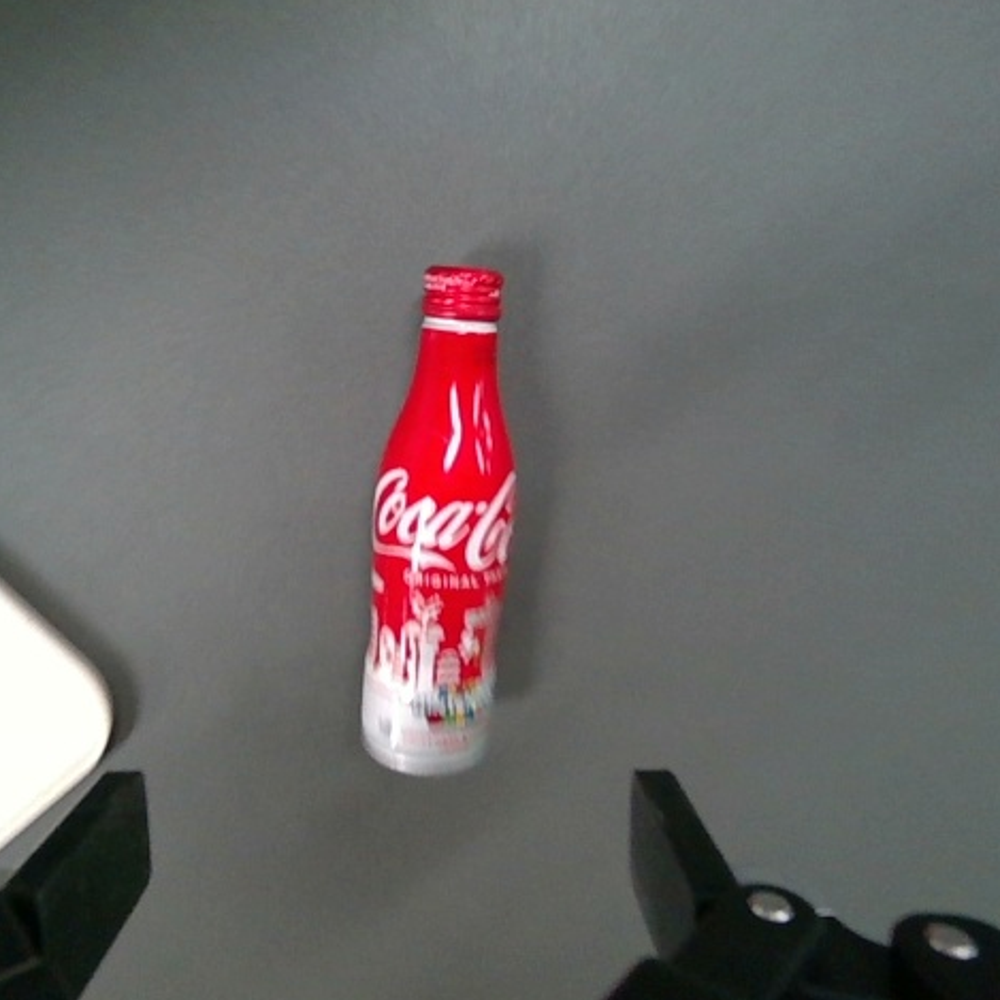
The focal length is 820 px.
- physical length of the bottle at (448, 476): 171mm.
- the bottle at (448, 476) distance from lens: 268mm.
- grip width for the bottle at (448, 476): 46mm.
